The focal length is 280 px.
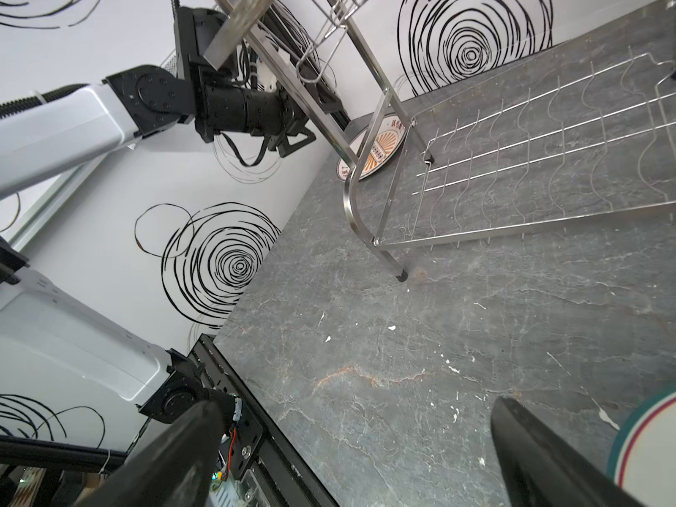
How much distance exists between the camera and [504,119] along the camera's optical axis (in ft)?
1.46

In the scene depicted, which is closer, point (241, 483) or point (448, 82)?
point (241, 483)

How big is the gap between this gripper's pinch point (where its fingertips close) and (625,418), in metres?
0.25

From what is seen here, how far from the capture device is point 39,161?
0.29m

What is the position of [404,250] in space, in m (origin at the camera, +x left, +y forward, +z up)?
(-0.106, 0.442, 0.005)

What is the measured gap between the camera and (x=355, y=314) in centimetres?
43.9

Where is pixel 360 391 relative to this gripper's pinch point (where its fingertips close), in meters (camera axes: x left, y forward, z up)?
(-0.025, 0.268, -0.115)

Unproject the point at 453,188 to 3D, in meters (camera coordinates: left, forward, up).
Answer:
(-0.186, 0.439, 0.097)

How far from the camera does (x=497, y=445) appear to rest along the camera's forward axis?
9.0cm

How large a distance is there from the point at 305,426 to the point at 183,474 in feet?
1.16

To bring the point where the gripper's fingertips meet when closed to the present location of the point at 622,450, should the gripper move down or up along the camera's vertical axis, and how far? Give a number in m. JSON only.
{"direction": "down", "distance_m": 0.077}

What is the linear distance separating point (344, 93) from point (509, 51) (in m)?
0.47

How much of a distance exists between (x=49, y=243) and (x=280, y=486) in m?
0.60

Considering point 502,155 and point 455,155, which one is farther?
point 455,155

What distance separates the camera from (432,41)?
609 mm

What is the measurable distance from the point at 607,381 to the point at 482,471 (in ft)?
0.41

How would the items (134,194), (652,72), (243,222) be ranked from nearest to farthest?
1. (652,72)
2. (134,194)
3. (243,222)

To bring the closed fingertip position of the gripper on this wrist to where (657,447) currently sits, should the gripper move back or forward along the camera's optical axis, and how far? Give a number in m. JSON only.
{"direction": "forward", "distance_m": 0.083}

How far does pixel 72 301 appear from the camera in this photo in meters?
0.36

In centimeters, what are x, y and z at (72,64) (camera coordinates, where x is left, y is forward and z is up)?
(50.3, 57.0, 34.0)

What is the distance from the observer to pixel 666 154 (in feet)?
0.88

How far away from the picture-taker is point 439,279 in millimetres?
370

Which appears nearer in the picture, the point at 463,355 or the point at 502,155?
the point at 463,355

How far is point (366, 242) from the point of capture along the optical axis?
1.209 ft

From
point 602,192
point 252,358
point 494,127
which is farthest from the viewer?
point 252,358

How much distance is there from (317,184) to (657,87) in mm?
649

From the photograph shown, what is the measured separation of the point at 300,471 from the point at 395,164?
0.52 m
